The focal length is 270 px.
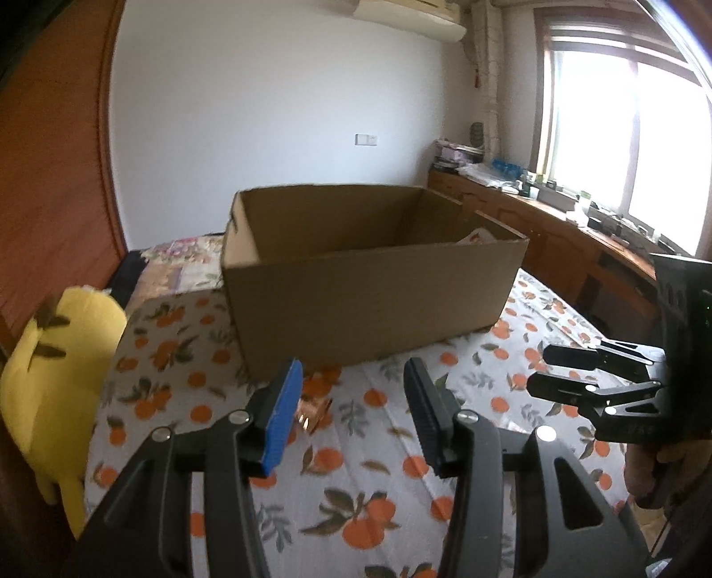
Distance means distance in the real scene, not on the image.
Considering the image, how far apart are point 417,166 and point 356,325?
2199 millimetres

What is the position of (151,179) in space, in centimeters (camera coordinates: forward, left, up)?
(140.6, 142.3, 81.4)

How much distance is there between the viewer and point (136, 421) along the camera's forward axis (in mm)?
169

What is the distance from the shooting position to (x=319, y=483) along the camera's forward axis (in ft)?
0.527

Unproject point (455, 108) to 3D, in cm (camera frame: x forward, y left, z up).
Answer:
(182.9, -86.8, 160.4)

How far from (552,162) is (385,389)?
2164 millimetres

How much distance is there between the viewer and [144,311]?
0.296 meters

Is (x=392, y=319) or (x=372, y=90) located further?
(x=372, y=90)

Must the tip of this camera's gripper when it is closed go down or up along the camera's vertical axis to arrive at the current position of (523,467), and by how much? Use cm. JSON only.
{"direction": "down", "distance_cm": 1.8}

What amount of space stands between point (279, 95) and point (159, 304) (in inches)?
70.08

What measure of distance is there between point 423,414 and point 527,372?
248mm

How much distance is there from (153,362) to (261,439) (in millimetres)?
250

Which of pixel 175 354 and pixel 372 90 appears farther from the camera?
pixel 372 90

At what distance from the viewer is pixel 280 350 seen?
0.216 m

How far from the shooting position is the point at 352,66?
144.4 cm

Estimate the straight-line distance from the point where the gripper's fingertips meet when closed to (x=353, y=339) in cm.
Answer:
10.8

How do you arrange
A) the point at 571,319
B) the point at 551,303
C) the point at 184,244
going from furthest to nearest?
the point at 184,244 → the point at 551,303 → the point at 571,319

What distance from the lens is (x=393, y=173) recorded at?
6.678ft

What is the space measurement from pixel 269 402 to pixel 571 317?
47.5cm

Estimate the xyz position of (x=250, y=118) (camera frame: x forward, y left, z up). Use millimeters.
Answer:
(1456, 696, 1190)

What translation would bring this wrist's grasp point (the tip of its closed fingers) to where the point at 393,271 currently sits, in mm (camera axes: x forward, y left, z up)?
(77, -30, 53)

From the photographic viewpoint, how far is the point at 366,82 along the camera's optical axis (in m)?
1.547

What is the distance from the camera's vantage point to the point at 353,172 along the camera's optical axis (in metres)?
1.936

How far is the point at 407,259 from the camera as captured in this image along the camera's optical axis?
206 mm

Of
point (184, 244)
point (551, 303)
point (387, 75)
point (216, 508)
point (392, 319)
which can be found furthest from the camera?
point (387, 75)

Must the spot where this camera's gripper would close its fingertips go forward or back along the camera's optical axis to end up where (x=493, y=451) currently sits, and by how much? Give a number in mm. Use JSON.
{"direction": "back", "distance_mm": 72}

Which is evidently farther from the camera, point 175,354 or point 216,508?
point 175,354
